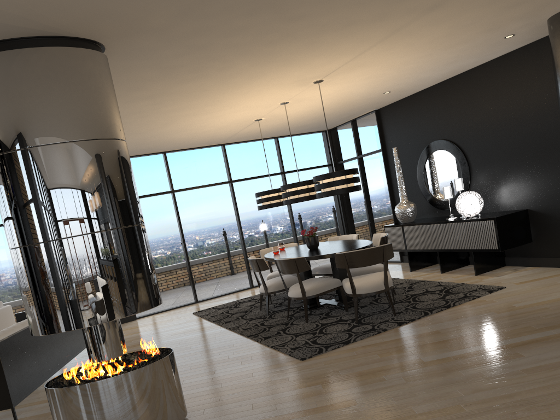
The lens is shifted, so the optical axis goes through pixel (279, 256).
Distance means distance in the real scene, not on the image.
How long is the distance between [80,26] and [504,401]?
11.4ft

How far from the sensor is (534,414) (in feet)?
8.93

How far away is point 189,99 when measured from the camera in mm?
5218

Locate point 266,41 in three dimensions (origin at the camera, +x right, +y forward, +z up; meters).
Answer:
(-0.11, 3.90, 1.73)

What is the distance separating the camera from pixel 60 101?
3044 mm

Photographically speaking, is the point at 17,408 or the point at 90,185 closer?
the point at 90,185

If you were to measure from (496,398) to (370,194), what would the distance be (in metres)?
6.45

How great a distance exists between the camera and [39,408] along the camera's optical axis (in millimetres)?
4543

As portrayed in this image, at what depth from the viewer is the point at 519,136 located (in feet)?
20.0

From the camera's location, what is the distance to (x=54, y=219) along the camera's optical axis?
3.06 m

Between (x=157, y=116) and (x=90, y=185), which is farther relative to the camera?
(x=157, y=116)

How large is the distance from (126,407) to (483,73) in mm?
5954

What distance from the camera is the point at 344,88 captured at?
6.20 metres

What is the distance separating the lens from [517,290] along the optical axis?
17.5 feet

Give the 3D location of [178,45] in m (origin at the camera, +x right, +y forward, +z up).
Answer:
(-0.76, 3.60, 1.57)

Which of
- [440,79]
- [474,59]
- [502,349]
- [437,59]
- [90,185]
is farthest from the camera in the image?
[440,79]

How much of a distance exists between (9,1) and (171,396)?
2584 millimetres

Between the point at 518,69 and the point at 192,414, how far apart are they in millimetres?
5493

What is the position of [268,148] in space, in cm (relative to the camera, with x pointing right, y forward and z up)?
(-22, 928, 207)

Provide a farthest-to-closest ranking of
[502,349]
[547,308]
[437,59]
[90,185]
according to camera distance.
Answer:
[437,59] > [547,308] > [502,349] > [90,185]

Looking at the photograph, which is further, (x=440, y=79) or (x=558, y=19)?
(x=440, y=79)

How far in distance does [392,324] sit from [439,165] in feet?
11.3

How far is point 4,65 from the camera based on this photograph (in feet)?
9.68
